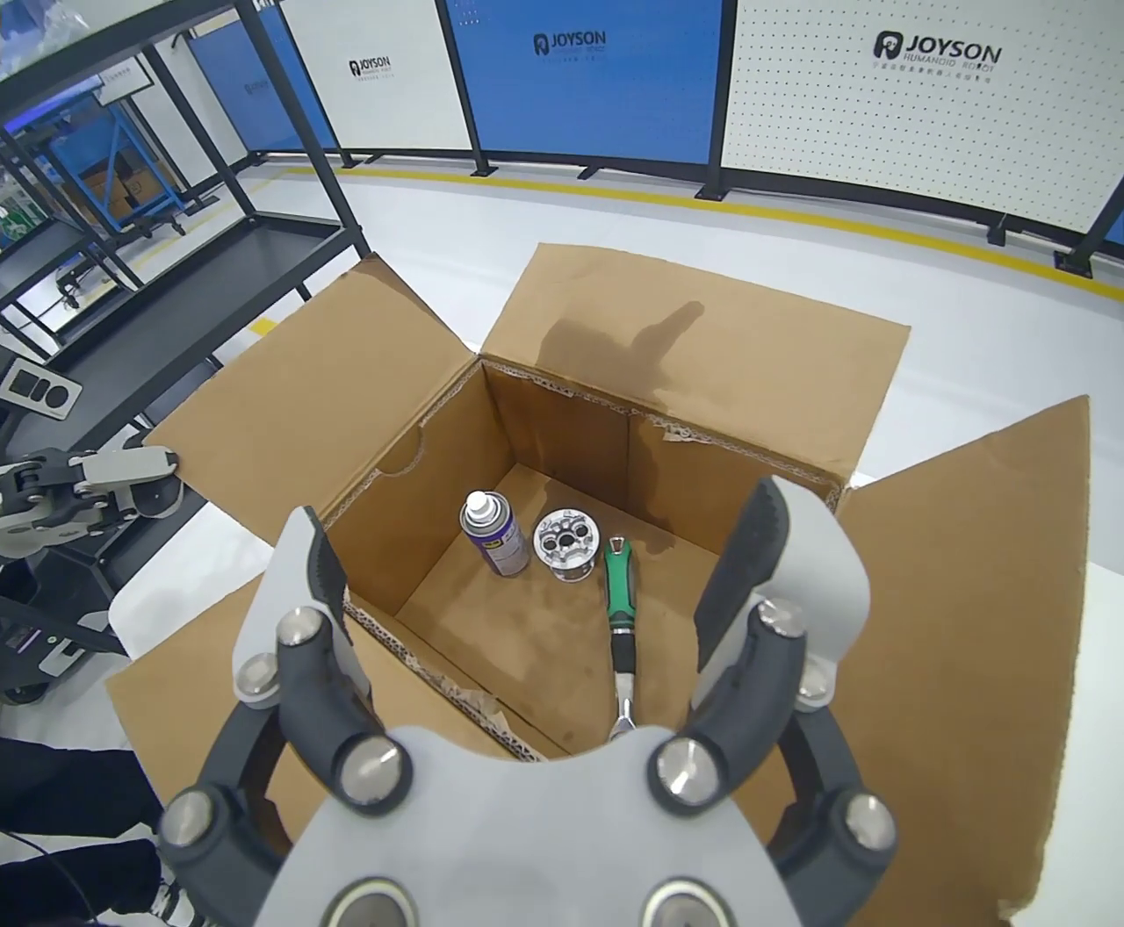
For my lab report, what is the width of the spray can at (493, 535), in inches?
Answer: 1.6
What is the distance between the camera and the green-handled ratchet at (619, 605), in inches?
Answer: 14.2
